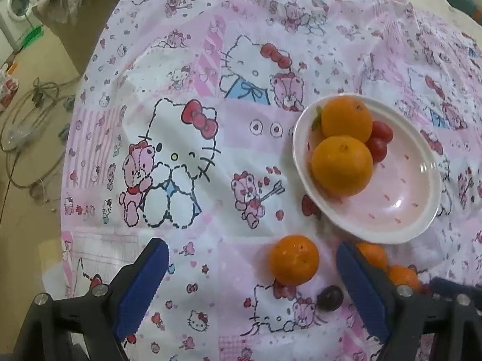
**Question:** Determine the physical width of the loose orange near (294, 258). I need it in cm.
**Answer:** 4.3 centimeters

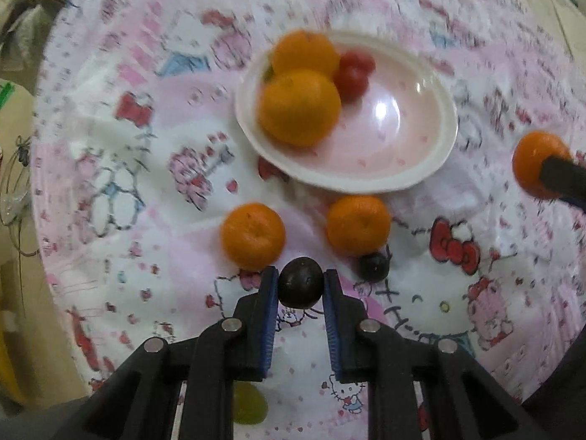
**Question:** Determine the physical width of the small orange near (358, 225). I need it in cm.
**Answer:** 4.5 centimeters

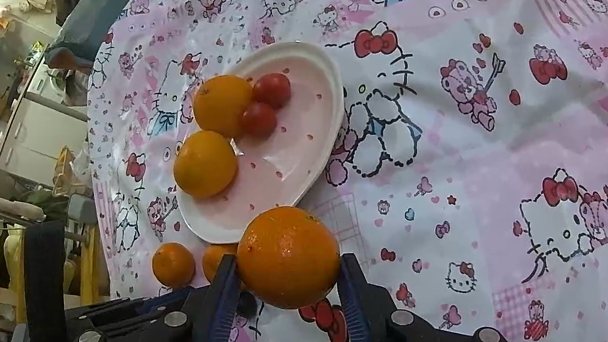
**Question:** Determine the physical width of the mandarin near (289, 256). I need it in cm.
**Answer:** 4.1 centimeters

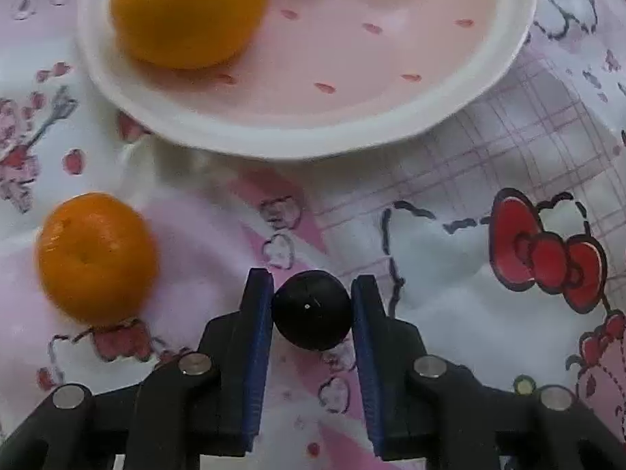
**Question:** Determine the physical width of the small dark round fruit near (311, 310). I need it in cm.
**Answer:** 2.4 centimeters

